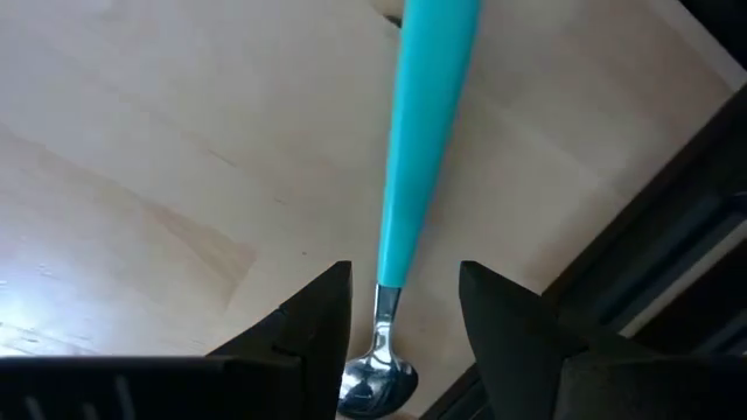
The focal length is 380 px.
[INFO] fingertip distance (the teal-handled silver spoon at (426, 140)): 1.7 inches
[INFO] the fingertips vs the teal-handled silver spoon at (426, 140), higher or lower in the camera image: lower
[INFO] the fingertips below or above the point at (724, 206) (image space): below
